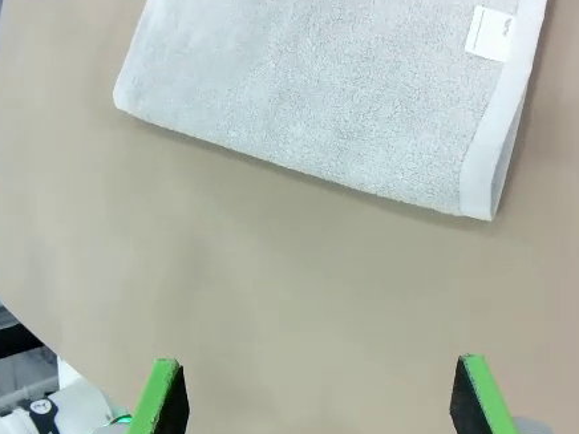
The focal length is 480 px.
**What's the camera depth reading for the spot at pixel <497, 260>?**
Roughly 0.275m.

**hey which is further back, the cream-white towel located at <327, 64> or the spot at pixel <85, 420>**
The spot at pixel <85, 420>, by depth.

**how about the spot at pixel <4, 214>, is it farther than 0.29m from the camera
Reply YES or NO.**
YES

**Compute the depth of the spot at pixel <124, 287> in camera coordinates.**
Somewhere near 0.482m.

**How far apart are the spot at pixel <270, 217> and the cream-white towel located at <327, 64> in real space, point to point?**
Around 0.122m.

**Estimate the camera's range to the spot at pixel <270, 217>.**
0.368m or so.

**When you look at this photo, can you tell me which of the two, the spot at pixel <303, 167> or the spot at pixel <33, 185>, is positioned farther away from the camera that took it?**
That's the spot at pixel <33, 185>.

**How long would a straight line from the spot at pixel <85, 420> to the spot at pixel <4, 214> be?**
I get 0.361m.

